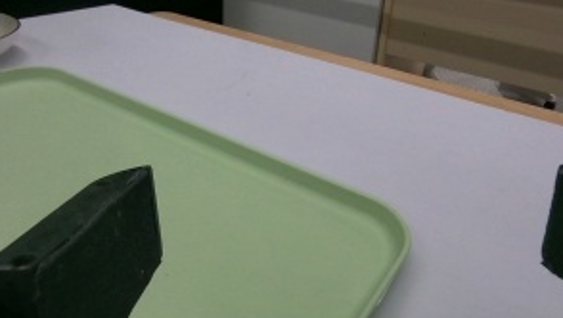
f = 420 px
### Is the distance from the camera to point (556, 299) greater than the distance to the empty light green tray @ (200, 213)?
No

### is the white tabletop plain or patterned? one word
plain

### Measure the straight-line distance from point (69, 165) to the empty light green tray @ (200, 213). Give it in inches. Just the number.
3.9

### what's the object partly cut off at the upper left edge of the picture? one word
bowl

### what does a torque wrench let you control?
it lets you control how tightly a bolt or nut is turned.

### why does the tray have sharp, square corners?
it doesn't, the tray corner in view is rounded.

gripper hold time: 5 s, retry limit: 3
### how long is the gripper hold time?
5 seconds

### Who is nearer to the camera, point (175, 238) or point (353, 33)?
point (175, 238)

